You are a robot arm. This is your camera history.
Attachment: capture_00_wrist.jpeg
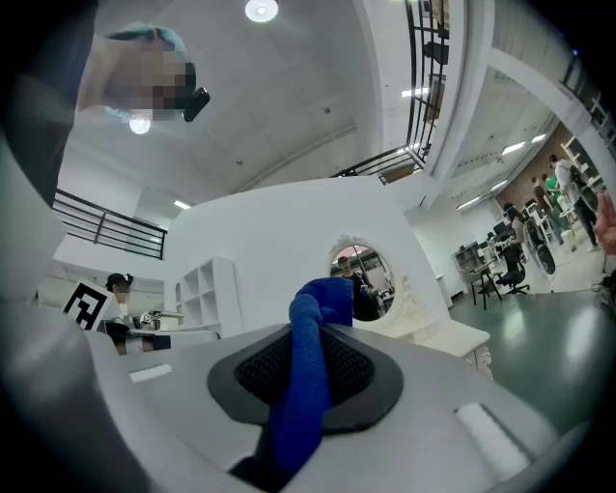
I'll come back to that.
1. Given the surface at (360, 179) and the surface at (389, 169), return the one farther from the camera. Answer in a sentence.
As for the surface at (360, 179) and the surface at (389, 169), the farther away is the surface at (389, 169).
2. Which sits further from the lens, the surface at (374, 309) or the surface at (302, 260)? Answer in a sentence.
As for the surface at (302, 260) and the surface at (374, 309), the farther away is the surface at (302, 260).
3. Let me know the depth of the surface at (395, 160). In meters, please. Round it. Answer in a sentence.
The distance from the camera to the surface at (395, 160) is 3.0 m.
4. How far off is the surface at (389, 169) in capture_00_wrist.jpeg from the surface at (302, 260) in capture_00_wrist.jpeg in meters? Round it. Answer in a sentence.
The straight-line distance between the surface at (302, 260) in capture_00_wrist.jpeg and the surface at (389, 169) in capture_00_wrist.jpeg is 3.4 m.
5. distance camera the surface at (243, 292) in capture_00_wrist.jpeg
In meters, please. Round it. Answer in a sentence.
The camera sees the surface at (243, 292) in capture_00_wrist.jpeg at a depth of 1.4 m.
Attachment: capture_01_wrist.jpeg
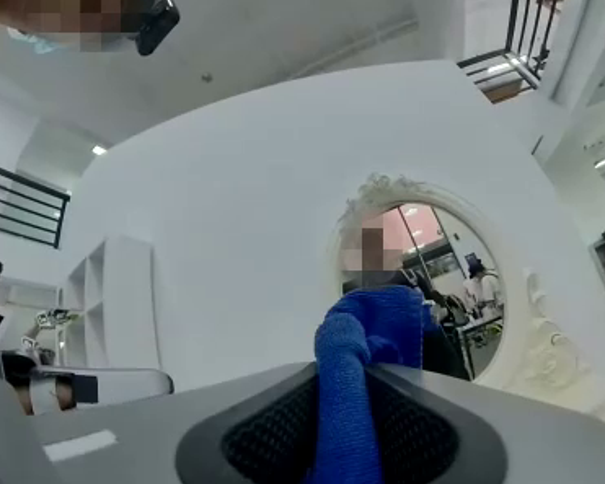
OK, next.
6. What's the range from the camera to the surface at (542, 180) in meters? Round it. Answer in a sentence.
The depth of the surface at (542, 180) is 0.5 m.
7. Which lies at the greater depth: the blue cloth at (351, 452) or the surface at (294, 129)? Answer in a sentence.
Between the surface at (294, 129) and the blue cloth at (351, 452), the one that lies farther from the camera is the surface at (294, 129).
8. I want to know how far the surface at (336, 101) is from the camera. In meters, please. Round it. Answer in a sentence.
The picture puts the surface at (336, 101) at a depth of 0.9 m.
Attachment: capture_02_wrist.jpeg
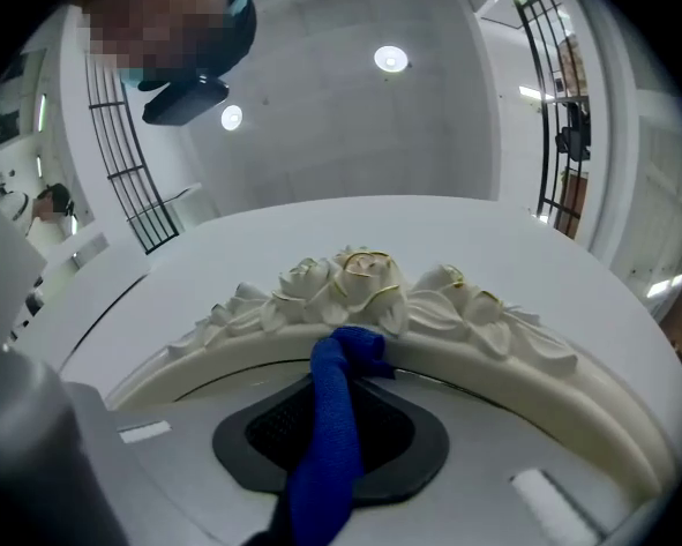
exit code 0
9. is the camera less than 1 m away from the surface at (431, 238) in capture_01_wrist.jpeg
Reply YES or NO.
YES.
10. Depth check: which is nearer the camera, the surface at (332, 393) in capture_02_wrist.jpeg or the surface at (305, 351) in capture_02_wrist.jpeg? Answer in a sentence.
For the surface at (332, 393) in capture_02_wrist.jpeg versus the surface at (305, 351) in capture_02_wrist.jpeg, closer to the camera is the surface at (332, 393) in capture_02_wrist.jpeg.
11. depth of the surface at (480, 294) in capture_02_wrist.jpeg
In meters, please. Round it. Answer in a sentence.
The surface at (480, 294) in capture_02_wrist.jpeg sits 0.1 m from the camera.
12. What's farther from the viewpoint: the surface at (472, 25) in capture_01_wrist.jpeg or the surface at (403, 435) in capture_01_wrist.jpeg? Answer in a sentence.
Depth comparison of the surface at (472, 25) in capture_01_wrist.jpeg and the surface at (403, 435) in capture_01_wrist.jpeg: the farther is the surface at (472, 25) in capture_01_wrist.jpeg.
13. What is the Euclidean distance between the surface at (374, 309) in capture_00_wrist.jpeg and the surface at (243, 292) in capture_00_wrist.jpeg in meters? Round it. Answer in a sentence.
Taking depth into account, the surface at (374, 309) in capture_00_wrist.jpeg and the surface at (243, 292) in capture_00_wrist.jpeg are 1.2 m apart.
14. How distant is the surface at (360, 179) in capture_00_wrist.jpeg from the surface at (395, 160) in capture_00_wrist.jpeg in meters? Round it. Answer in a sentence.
The direct distance between the surface at (395, 160) in capture_00_wrist.jpeg and the surface at (360, 179) in capture_00_wrist.jpeg works out to 2.9 m.
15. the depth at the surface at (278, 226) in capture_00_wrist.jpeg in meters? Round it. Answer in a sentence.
The depth of the surface at (278, 226) in capture_00_wrist.jpeg is 1.4 m.
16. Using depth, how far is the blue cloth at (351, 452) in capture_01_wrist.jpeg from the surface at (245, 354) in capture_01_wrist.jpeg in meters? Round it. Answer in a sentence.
The straight-line distance between the blue cloth at (351, 452) in capture_01_wrist.jpeg and the surface at (245, 354) in capture_01_wrist.jpeg is 0.9 m.
